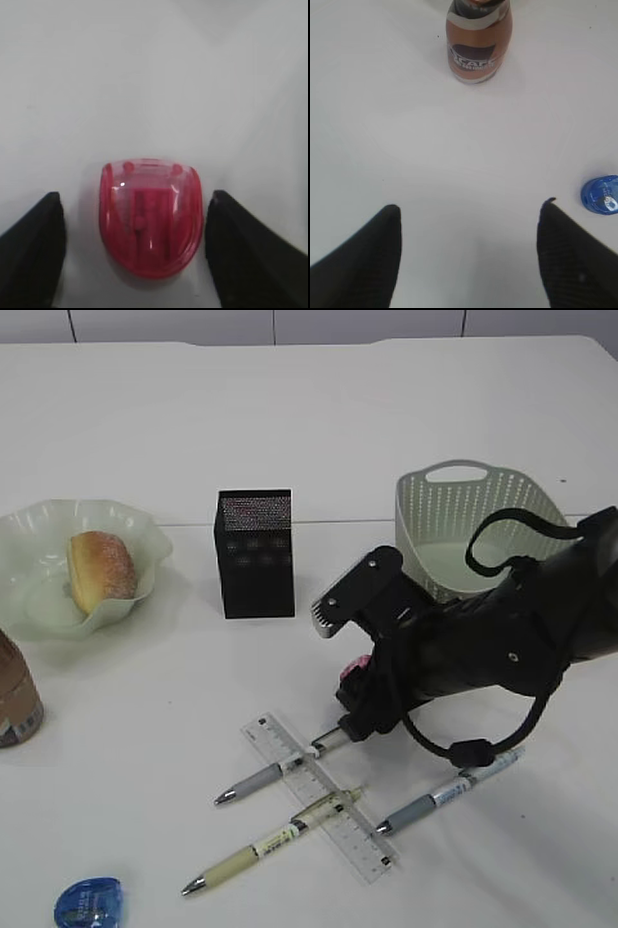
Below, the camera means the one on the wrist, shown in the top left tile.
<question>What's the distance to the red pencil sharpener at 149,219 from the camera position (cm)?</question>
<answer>11.8 centimetres</answer>
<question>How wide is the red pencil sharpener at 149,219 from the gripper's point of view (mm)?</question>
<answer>37 millimetres</answer>
